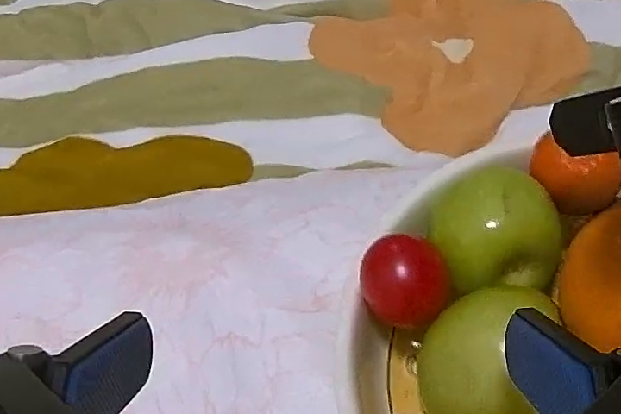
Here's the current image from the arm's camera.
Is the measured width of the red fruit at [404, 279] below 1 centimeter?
No.
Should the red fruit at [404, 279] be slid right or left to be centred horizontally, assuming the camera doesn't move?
Left.
